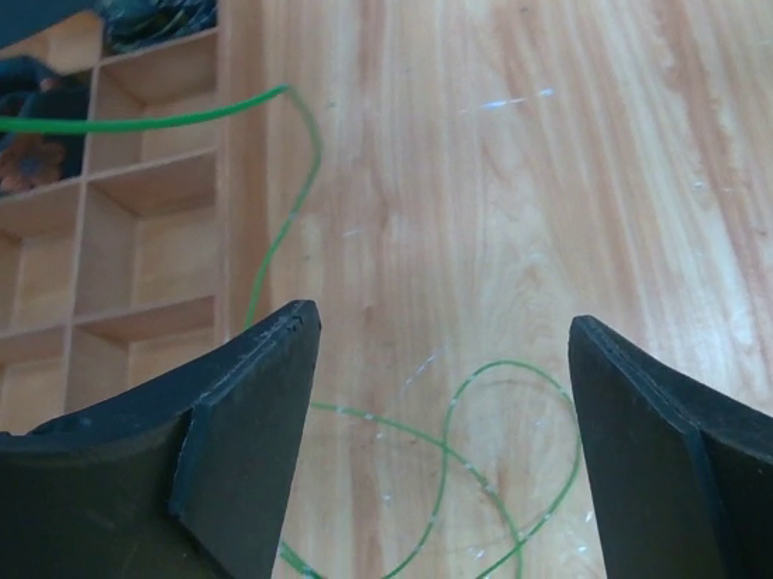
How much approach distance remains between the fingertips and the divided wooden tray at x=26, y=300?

About 13.0 cm along the axis.

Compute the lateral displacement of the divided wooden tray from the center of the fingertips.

Best guess: 26.4 cm to the left.

